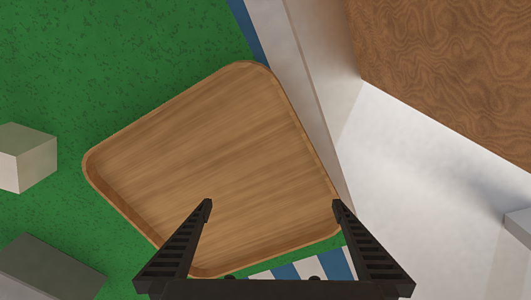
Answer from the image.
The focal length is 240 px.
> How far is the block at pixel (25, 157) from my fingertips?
Around 6.3 inches
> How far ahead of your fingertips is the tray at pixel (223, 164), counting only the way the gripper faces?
Around 0.9 inches
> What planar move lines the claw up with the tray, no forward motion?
1.4 inches left and 0.6 inches up
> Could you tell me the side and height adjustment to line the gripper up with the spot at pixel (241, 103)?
0.8 inches left and 2.4 inches up
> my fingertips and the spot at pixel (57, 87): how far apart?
Around 6.2 inches
